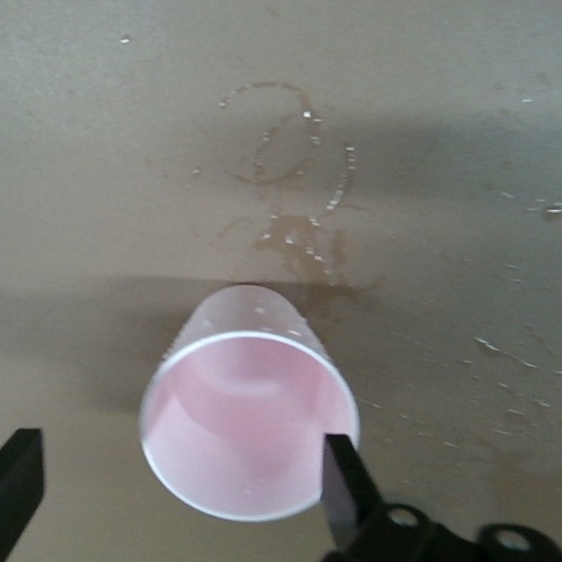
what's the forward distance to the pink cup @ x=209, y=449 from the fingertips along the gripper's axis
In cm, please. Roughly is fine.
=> Approximately 5 cm.
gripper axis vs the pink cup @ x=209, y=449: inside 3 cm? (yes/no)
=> yes
